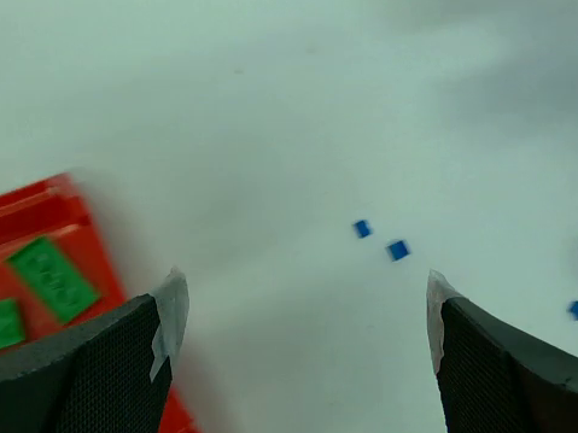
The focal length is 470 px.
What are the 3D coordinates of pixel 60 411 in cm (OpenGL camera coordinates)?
(-3.9, -3.4, -8.2)

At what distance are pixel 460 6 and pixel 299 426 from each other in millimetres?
509

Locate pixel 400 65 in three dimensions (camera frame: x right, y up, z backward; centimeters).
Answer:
(12.3, 16.6, -51.8)

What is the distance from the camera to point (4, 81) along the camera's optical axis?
0.400 meters

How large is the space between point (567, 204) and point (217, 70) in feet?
1.390

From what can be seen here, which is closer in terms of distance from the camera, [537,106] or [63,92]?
[63,92]

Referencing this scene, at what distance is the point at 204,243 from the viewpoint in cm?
41.0

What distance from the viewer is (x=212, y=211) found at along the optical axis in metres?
0.419

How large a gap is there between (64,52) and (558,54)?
0.575 metres

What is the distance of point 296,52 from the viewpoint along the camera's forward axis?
1.589ft

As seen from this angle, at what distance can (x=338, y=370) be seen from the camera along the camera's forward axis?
412 mm

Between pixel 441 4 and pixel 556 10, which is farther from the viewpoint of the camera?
pixel 556 10

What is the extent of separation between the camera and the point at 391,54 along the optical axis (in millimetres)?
519

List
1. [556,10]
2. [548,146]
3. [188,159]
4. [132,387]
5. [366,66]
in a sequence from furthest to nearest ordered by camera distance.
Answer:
[556,10] → [548,146] → [366,66] → [188,159] → [132,387]

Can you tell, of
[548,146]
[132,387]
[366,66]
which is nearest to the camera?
[132,387]

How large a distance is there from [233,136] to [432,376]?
0.961 feet

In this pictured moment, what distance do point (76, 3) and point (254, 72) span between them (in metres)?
0.165

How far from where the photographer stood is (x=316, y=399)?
401 mm

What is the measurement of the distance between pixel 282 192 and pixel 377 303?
5.37 inches

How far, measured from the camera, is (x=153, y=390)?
124mm

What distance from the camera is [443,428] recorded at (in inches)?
16.70

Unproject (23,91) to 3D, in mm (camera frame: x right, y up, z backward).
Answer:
(-216, 102, -402)

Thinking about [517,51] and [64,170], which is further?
[517,51]
